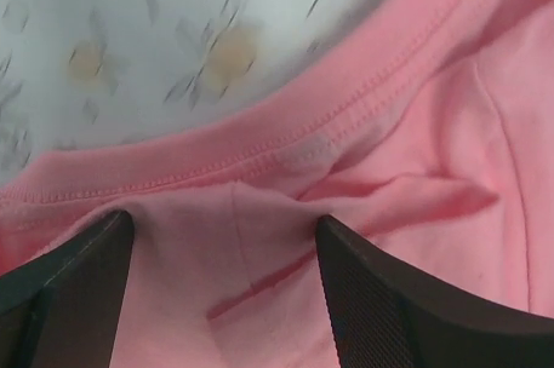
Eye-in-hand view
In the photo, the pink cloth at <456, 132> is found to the right of the gripper.
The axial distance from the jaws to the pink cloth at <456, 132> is 1.2 cm.
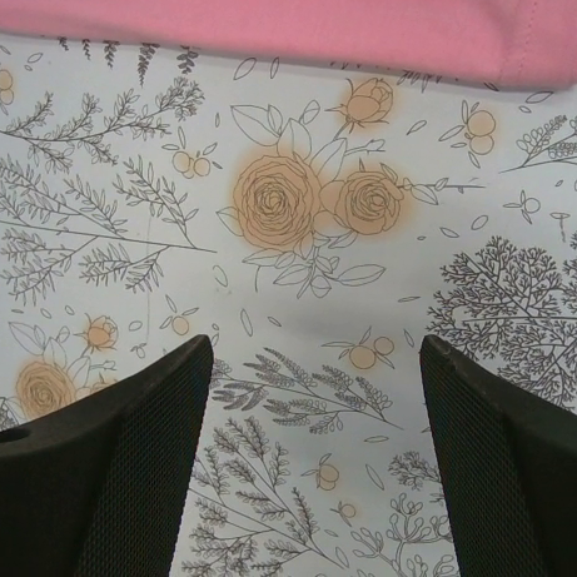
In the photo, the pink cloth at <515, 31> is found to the right of the gripper.
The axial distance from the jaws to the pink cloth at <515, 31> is 9.4 cm.
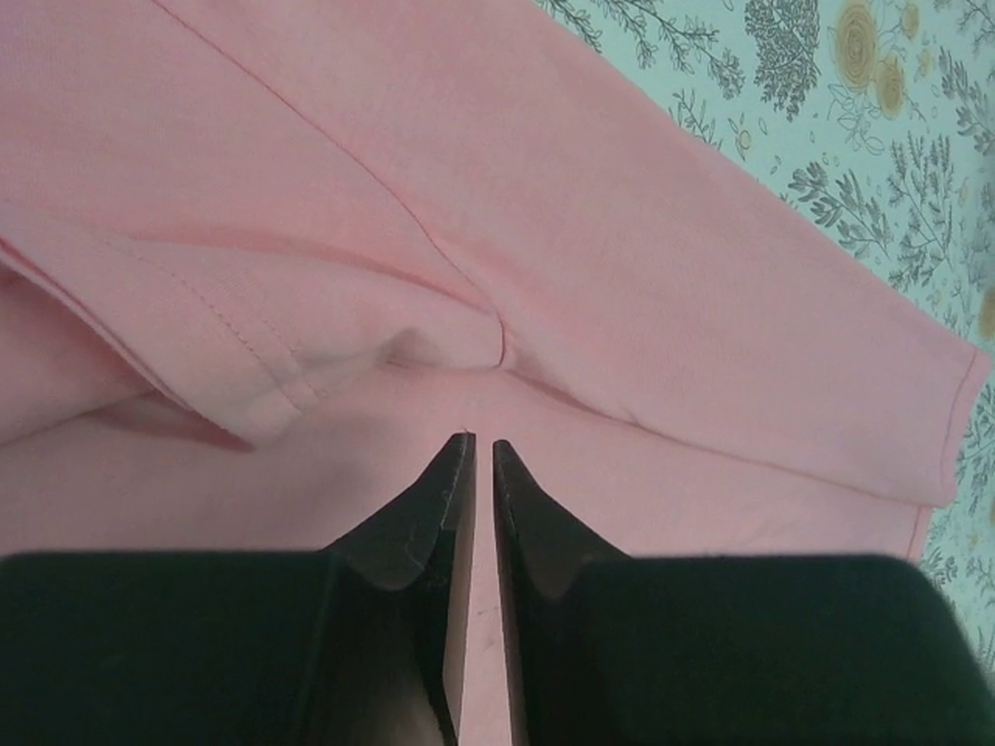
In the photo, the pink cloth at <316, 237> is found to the left of the gripper.
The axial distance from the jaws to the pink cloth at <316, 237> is 4.7 cm.
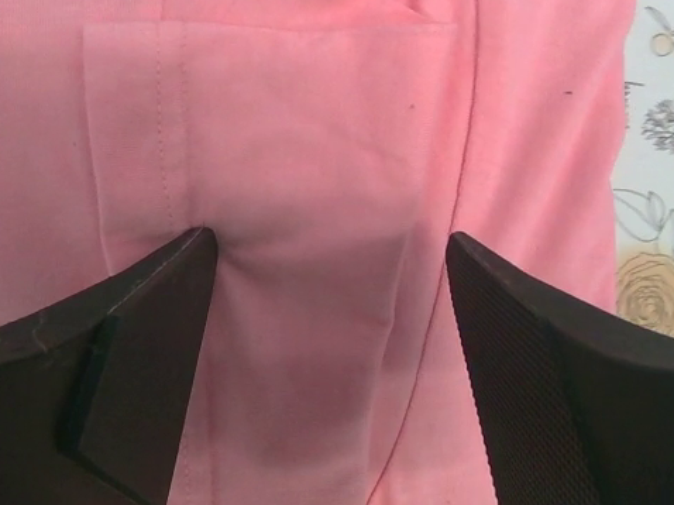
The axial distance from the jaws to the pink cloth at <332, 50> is 3.9 cm.
